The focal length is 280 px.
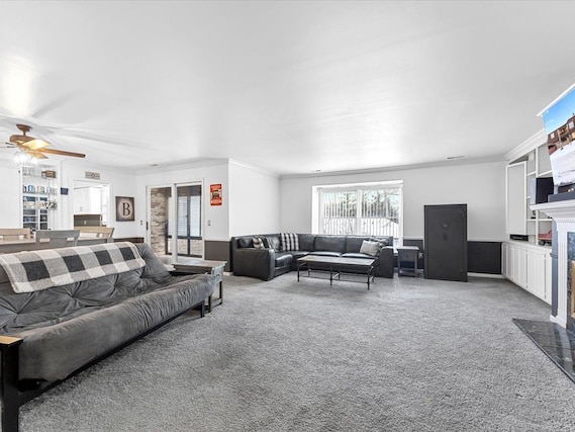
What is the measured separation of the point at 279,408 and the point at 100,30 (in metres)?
2.67

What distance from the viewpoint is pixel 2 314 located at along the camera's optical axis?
186 centimetres

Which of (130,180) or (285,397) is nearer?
(285,397)

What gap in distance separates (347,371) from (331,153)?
3869 millimetres

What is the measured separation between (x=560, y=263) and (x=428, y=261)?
7.98 feet

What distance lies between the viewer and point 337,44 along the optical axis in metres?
1.98

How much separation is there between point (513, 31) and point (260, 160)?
4.50m

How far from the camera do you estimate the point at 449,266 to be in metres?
5.52

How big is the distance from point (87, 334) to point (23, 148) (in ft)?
10.1

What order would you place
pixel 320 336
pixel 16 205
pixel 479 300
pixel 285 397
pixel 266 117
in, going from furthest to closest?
pixel 16 205 > pixel 479 300 > pixel 266 117 > pixel 320 336 > pixel 285 397

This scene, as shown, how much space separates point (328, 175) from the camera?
7351mm

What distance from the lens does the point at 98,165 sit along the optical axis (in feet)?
20.2

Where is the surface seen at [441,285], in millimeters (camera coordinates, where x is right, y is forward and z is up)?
(2716, 5079, -1236)

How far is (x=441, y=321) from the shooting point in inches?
130

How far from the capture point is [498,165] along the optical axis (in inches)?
228

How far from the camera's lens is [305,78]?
8.09ft

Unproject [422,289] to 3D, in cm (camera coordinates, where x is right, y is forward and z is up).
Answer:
(226, 478, -124)

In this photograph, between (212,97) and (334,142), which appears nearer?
(212,97)

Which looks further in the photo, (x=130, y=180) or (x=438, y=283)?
(x=130, y=180)

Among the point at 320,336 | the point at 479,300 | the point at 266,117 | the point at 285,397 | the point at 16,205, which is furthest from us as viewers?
the point at 16,205

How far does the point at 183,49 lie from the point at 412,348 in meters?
3.13

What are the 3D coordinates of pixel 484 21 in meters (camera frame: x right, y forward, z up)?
(1.23, 1.80, 1.22)

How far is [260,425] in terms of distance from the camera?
1.57 meters
